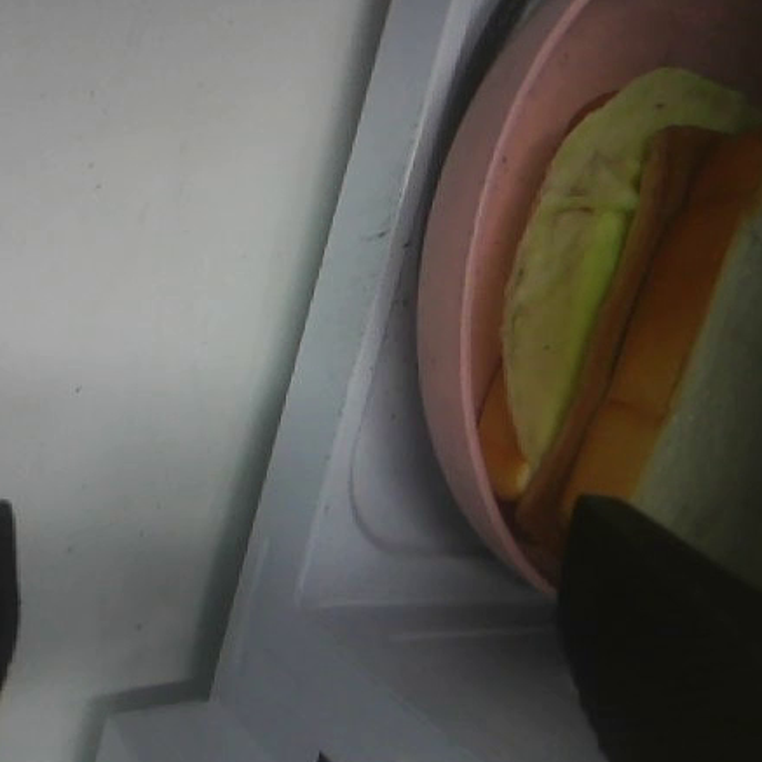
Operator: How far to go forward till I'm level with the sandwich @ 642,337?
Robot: 13.4 cm
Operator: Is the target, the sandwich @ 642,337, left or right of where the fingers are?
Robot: Right
